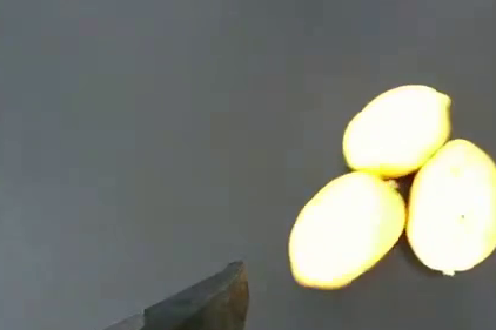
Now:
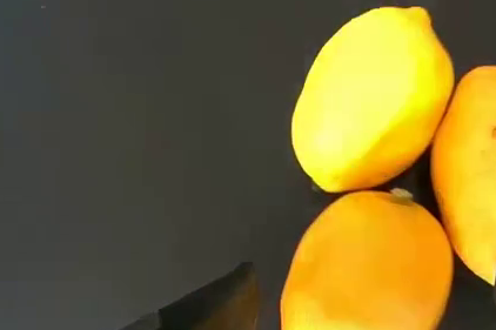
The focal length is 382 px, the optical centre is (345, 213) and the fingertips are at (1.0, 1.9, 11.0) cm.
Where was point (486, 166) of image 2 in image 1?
[440, 187]
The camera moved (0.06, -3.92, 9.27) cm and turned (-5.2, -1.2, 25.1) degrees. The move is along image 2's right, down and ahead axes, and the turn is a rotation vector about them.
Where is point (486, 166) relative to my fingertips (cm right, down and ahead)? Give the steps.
In image 1: (440, 187)
Lens distortion: small
With the camera's turn undone = (440, 187) rotated by (5.2, 1.2, -25.1) degrees = (422, 112)
Shift in x = 422 − 486 = -64 px
Pixels from centre = 422 − 345 = 77 px
Depth = (focal length × move right − pixels from centre × move ahead) ÷ shift = (382 × 0.06 − 77 × 9.27) ÷ (-64) = (22.92 − 713.79) ÷ (-64) = -690.87 ÷ (-64) = 10.8 cm
Right of the camera = (x − centre x) × depth ÷ focal length = (486 − 345) × 10.8 ÷ 382 = 4.0 cm
Down from the camera = (y − centre y) × depth ÷ focal length = (166 − 213) × 10.8 ÷ 382 = -1.3 cm
Offset = (right, down, depth) − fingertips = (4.0, -1.3, 10.8) − (1.0, 1.9, 11.0) = (3.0, -3.2, -0.2) cm
Between the fingers? no
